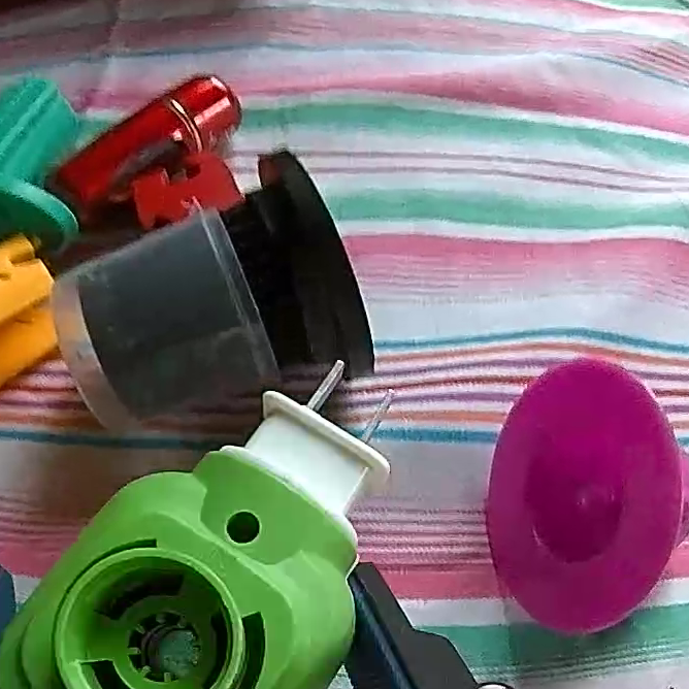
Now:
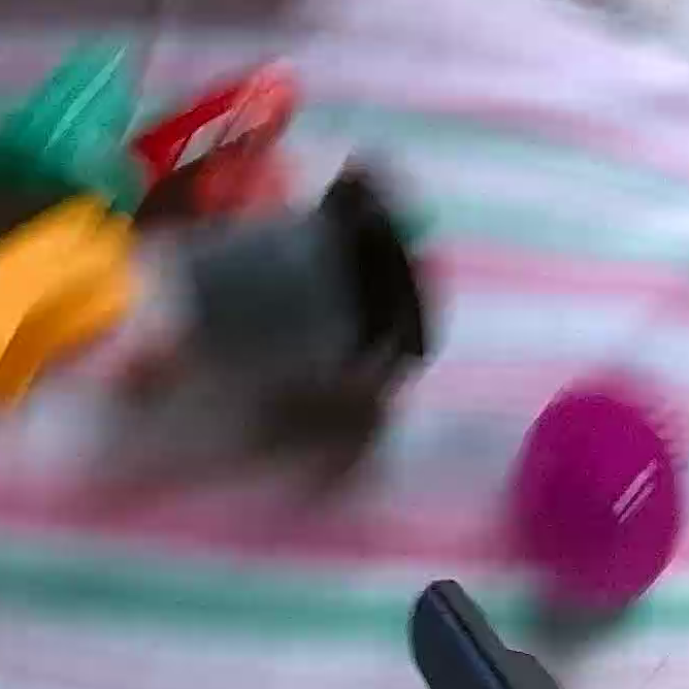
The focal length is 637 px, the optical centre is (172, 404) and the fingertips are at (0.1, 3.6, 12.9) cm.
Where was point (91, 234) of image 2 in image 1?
[20, 261]
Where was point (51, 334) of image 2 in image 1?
out of view
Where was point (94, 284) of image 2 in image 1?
[24, 311]
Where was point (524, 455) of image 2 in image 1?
[499, 454]
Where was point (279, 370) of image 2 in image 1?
[211, 384]
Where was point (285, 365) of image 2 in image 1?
[217, 378]
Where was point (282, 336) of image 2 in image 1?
[205, 349]
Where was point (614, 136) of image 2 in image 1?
[593, 100]
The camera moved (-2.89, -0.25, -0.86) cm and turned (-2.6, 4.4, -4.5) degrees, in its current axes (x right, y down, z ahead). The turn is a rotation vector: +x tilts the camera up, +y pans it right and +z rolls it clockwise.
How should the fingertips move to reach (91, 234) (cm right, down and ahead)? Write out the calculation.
Match in image 1: (20, 261)
Lens distortion: small
With the camera's turn undone = (20, 261) rotated by (2.6, -4.4, 4.5) degrees = (-22, 213)
Parallax in x = -22 − 91 = -113 px
Pixels from centre = -22 − 172 = -194 px
Depth = (focal length × move right − pixels from centre × move ahead) / parallax = (637 × (-2.89) − (-194) × (-0.86)) / (-113) = (-1840.93 − 166.84) / (-113) = -2007.77 / (-113) = 17.8 cm
Right of the camera ≈ -2.4 cm
Down from the camera ≈ -4.9 cm
From the fingertips = (right, down, depth) − fingertips = (-2.4, -4.9, 17.8) − (0.1, 3.6, 12.9) = (-2.5, -8.5, 4.9) cm
Between the fingers? no
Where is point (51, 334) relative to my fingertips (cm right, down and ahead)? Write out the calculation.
Match in image 1: out of view, so can't triangulate
Depth by eye ≈ 17.5 cm
Right of the camera = (x − centre x) × depth / focal length = (51 − 172) × 17.5 / 637 = -3.3 cm
Down from the camera = (y − centre y) × depth / focal length = (334 − 404) × 17.5 / 637 = -1.9 cm
From the fingertips = (right, down, depth) − fingertips = (-3.3, -1.9, 17.5) − (0.1, 3.6, 12.9) = (-3.4, -5.5, 4.6) cm
Between the fingers? no
